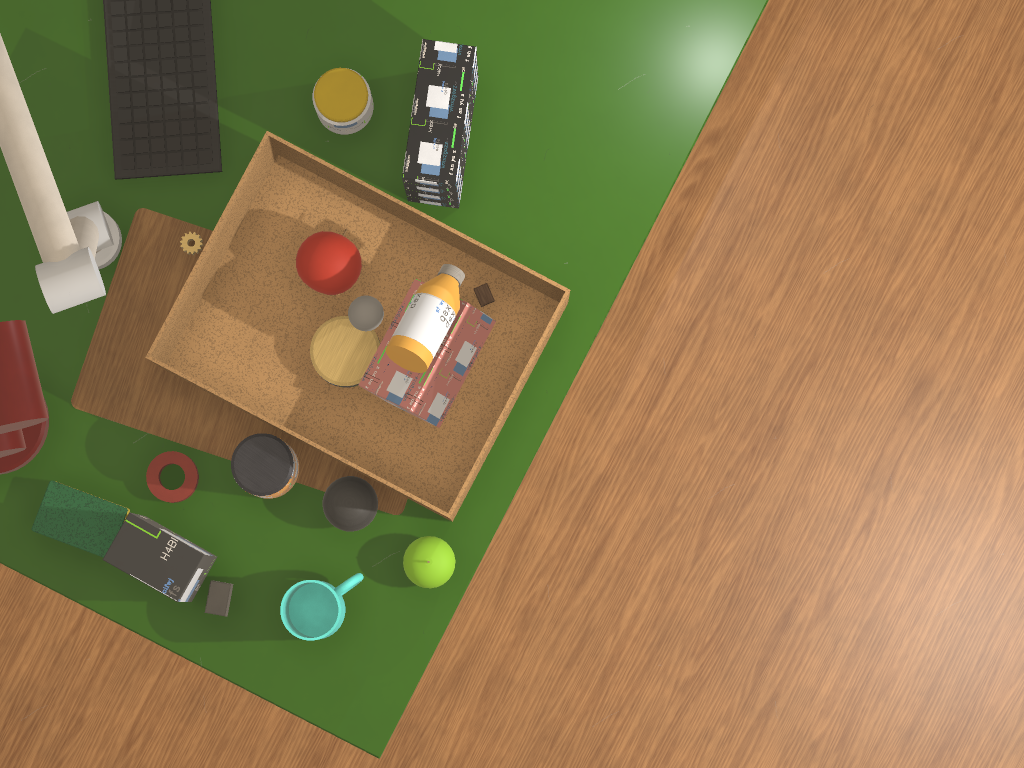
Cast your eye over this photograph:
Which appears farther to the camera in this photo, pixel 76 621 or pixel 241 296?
pixel 76 621

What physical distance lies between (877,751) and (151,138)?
1396 millimetres

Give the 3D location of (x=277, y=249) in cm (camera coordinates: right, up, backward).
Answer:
(-28.5, 16.3, -401.6)

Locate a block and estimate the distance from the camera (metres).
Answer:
(484, 295), 3.995 metres

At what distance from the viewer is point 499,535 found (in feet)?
15.276

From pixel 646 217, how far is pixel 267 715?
1.040 m

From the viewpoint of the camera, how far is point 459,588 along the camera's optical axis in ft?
13.101

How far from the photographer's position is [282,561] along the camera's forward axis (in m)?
3.995

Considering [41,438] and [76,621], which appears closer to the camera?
[41,438]

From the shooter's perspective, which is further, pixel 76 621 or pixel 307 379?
pixel 76 621

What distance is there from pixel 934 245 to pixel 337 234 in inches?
42.65

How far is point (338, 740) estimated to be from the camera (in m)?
4.637

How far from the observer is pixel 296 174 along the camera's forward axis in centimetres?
402.2

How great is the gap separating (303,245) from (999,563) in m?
1.239

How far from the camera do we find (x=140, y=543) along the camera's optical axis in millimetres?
3824

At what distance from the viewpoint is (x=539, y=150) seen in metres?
4.028

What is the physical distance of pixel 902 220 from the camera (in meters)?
4.685

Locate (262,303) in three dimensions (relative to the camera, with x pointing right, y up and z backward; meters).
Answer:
(-0.303, 0.098, -4.011)

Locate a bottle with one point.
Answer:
(426, 321)
